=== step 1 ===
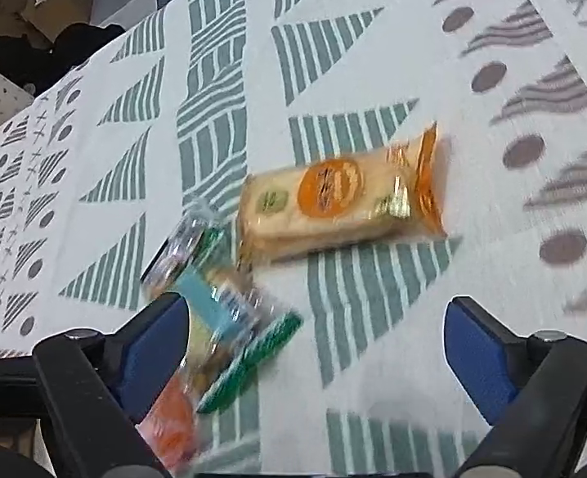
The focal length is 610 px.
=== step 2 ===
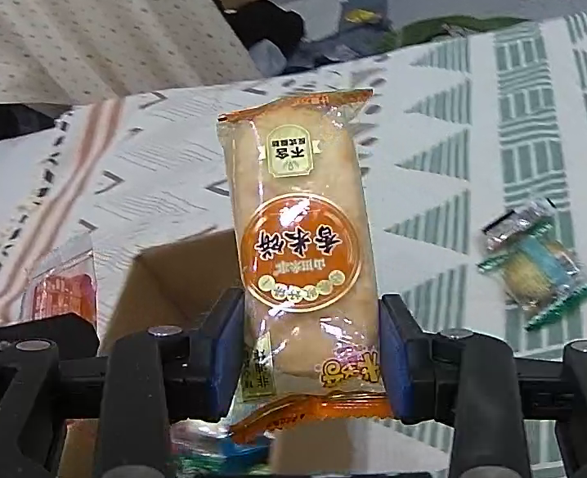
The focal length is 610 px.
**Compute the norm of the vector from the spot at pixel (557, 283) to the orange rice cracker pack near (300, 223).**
They're about 30.0cm apart.

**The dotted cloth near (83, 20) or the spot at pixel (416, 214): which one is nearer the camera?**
Closer: the spot at pixel (416, 214)

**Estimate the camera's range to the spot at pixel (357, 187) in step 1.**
I'd estimate 24.8cm.

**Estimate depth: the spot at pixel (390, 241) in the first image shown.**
Around 25.0cm.

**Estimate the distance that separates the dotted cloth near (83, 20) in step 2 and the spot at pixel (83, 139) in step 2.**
roughly 21.5cm

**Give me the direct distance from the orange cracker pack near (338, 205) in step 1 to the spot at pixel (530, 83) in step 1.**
I get 9.9cm.

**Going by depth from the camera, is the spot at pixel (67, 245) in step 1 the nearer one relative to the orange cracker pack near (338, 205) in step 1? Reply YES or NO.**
NO.

